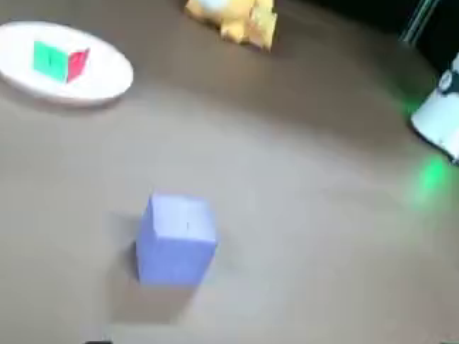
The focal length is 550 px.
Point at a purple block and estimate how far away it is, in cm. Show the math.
Position in the image: (179, 237)
Edges: (174, 283), (178, 196)
Span in pixels = √((178 - 174)² + (283 - 196)²) = 87 px
Actual span ≈ 8.5 cm
Distance from the camera = focal length · actual span / span in pixels = 550 · 8.5 / 87 = 53.7 cm
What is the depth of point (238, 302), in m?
0.554
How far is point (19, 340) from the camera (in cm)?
42.4
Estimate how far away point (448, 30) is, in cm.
157.6
